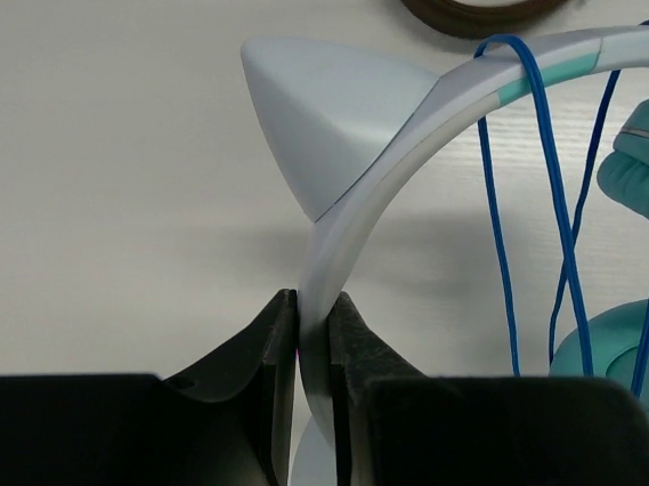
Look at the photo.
How far away does the spot at pixel column 70, row 144 sit from the point where this was shot? (in inches)
I'd say 13.3 inches.
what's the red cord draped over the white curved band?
the cord is blue, not red
Which is at less depth: the spot at pixel column 31, row 229 or the white headband at column 362, row 187?
The white headband at column 362, row 187 is nearer.
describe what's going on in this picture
a black gripper is holding a white curved band that has a pointed, ear-like piece on it and a teal section. a blue cord is looped over the band, and some teal items sit at the right. it's all above a pale surface, with part of a dark brown ring at the top.
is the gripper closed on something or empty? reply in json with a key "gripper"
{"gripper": "closed on something"}
